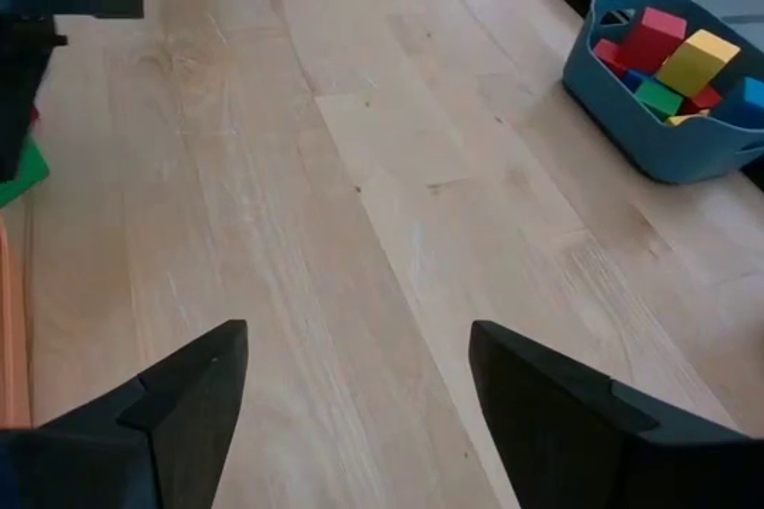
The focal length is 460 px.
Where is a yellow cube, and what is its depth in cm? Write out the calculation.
Location: (701, 57)
Endpoints: (680, 46), (712, 77)
Size in pixels = √((712 − 680)² + (77 − 46)²) = 45 px
Real size ≈ 3.0 cm
Distance from the camera = focal length × real size / size in pixels = 460 × 3.0 / 45 = 30.7 cm
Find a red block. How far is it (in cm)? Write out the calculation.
Location: (654, 40)
Endpoints: (631, 28), (672, 53)
Size in pixels = √((672 − 631)² + (53 − 28)²) = 48 px
Real size ≈ 3.4 cm
Distance from the camera = focal length × real size / size in pixels = 460 × 3.4 / 48 = 32.6 cm
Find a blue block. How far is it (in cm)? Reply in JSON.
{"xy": [739, 110], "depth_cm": 29.4}
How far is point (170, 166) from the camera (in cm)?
28.5
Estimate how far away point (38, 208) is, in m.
0.257
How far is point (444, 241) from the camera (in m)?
0.278
